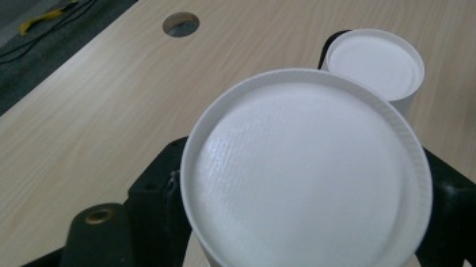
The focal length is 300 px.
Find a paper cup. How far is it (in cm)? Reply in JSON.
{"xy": [370, 57], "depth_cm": 16.4}
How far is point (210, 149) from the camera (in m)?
0.080
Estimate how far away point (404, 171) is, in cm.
7.6
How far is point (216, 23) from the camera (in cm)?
39.1
